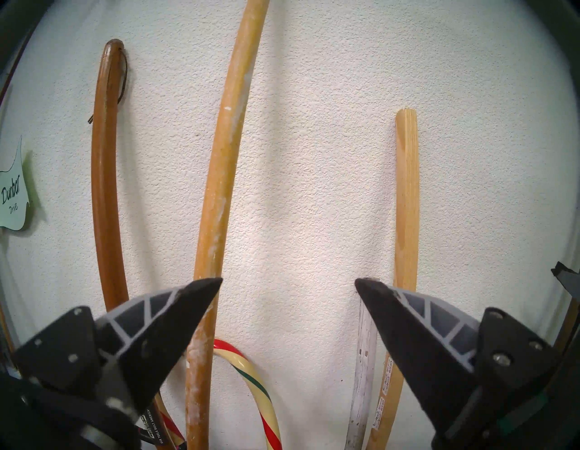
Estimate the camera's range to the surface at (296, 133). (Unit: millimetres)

273 millimetres

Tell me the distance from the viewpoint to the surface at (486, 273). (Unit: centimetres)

30.9 centimetres

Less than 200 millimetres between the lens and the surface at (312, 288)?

No

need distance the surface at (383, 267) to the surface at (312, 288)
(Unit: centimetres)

10.5 centimetres

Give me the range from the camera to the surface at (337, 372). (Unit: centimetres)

34.1 centimetres

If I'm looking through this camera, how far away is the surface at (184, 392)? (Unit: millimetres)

356 millimetres

